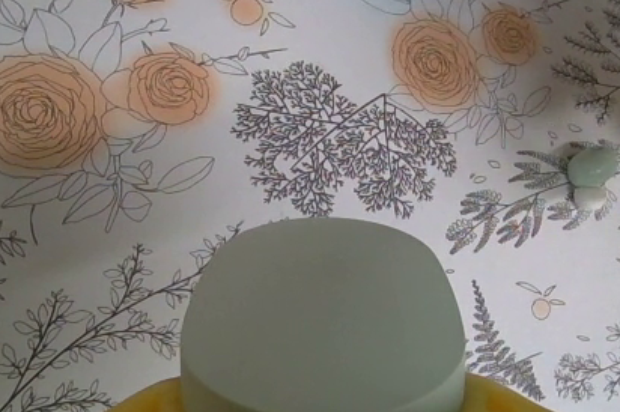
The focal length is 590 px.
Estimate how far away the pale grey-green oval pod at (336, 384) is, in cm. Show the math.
True size: about 3.5 cm
Edge pixels: (182, 384), (464, 384)
Size in pixels = 464 - 182 = 282 px
Depth = focal length * true size / size in pixels = 590 * 3.5 / 282 = 7.3 cm
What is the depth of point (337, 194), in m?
0.21
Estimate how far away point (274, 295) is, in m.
0.08
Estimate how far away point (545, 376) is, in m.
0.21
